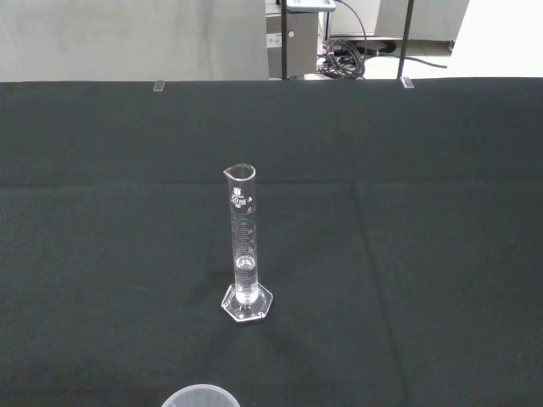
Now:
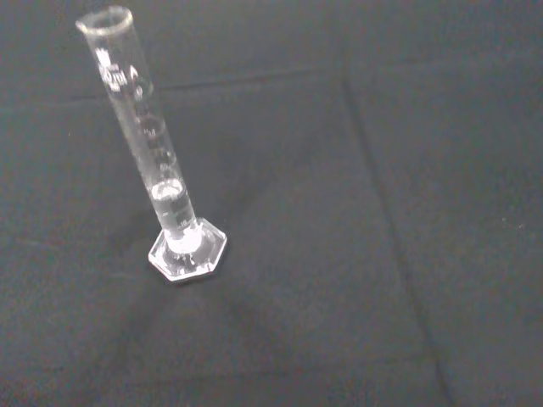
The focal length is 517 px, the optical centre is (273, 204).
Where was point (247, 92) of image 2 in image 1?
[281, 191]
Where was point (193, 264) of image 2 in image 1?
[251, 312]
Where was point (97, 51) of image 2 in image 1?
[235, 188]
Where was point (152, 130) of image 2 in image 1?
[250, 229]
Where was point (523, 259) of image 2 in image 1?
[462, 327]
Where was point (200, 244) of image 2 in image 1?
[256, 299]
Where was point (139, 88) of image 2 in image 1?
[250, 207]
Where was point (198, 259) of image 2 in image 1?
[254, 309]
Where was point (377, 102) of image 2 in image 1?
[373, 208]
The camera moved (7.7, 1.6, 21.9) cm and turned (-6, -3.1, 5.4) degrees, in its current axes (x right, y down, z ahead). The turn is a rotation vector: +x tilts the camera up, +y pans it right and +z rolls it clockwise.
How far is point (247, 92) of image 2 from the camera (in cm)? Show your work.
Match in image 1: (281, 191)
Lens distortion: small
Corrected for the turn = (281, 191) rotated by (6, 3.1, -5.4) degrees = (305, 134)
Shift in x = 305 − 247 = 58 px
Pixels from centre = 305 − 273 = 32 px
Depth = (focal length × move right − pixels from centre × move ahead) ÷ shift = (517 × 7.7 − 32 × 21.9) ÷ 58 = (3980.9 − 700.8) ÷ 58 = 3280.1 ÷ 58 = 56.6 cm
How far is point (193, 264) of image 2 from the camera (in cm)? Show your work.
Match in image 1: (251, 312)
Lens distortion: small
Corrected for the turn = (251, 312) rotated by (6, 3.1, -5.4) degrees = (287, 257)
Shift in x = 287 − 193 = 94 px
Pixels from centre = 287 − 273 = 14 px
Depth = (focal length × move right − pixels from centre × move ahead) ÷ shift = (517 × 7.7 − 14 × 21.9) ÷ 94 = (3980.9 − 306.6) ÷ 94 = 3674.3 ÷ 94 = 39.1 cm
